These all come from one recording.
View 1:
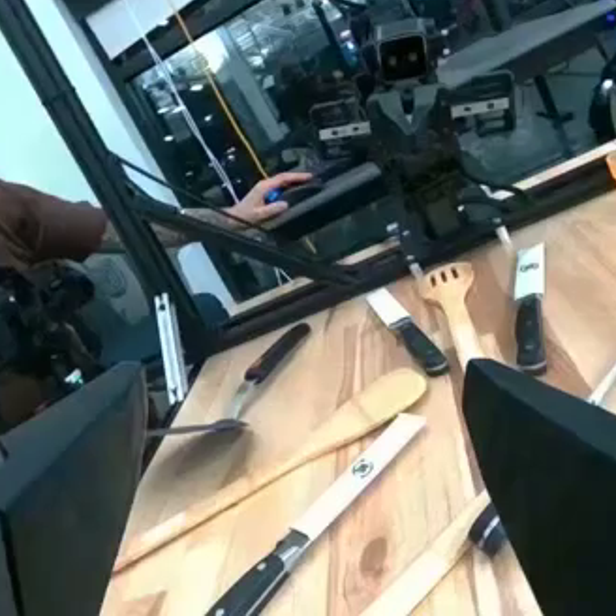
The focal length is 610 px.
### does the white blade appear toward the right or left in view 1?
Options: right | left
right

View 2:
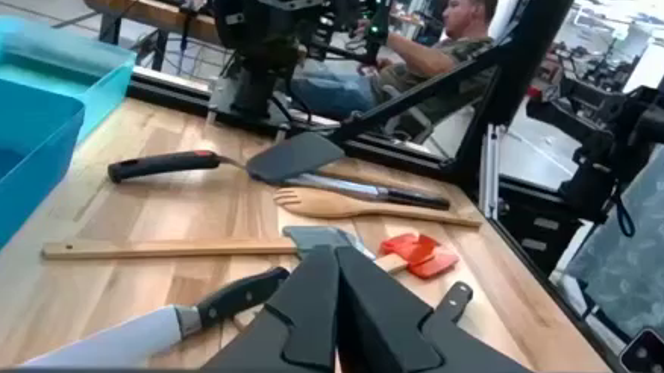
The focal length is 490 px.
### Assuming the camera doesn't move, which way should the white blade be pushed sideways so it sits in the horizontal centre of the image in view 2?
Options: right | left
right

